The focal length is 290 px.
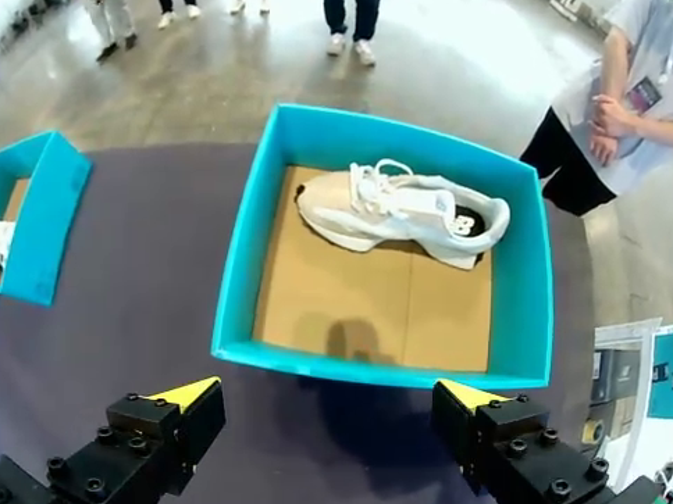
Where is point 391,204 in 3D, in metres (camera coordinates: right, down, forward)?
(0.064, -0.056, 0.335)

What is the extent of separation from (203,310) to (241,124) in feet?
4.417

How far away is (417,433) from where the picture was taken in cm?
35.0

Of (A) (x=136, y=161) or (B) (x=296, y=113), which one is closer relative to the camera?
(B) (x=296, y=113)

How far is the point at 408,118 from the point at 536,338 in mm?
1542

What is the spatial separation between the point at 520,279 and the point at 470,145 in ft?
0.641

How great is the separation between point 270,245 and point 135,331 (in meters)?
0.250

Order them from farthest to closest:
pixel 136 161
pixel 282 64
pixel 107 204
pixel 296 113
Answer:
1. pixel 282 64
2. pixel 136 161
3. pixel 107 204
4. pixel 296 113

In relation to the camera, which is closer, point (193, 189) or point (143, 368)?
point (143, 368)

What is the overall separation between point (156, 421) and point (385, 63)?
7.121 ft

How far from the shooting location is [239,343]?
30.3 cm

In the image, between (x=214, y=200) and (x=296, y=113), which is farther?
(x=214, y=200)

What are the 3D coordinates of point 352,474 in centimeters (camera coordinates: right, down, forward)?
(2.5, 31.0, 32.4)

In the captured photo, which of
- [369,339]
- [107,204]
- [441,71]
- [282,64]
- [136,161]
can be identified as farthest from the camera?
[441,71]

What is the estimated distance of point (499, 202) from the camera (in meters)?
0.335

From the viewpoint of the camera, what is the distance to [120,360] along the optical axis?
0.337 m

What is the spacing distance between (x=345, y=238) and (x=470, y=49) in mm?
2663

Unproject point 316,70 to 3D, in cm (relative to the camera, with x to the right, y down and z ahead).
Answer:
(-12.0, -117.3, 161.4)

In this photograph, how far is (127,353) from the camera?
1.122ft

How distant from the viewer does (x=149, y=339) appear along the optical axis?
35.4 cm

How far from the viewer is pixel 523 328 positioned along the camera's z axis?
1.055ft

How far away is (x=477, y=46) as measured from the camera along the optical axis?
1987mm

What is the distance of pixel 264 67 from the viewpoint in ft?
5.227
